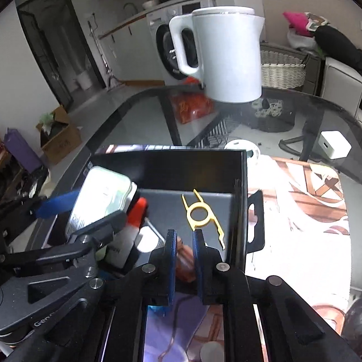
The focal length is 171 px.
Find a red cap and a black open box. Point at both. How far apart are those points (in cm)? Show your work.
Red cap: at (133, 222), depth ≈ 18.2 cm
Black open box: at (164, 170), depth ≈ 17.6 cm
Difference in the image plane ≈ 6.7 cm
Depth difference = 18.2 − 17.6 = 0.6 cm
Total distance = √(difference in the image plane² + depth difference²) = √(6.7² + 0.6²) = 6.7 cm
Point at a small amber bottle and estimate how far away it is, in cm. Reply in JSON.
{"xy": [183, 262], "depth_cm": 14.6}
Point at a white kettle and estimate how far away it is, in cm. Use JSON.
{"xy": [228, 56], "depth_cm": 24.1}
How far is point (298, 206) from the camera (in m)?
0.168
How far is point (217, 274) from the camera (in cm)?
7.5
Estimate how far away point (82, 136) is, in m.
1.285
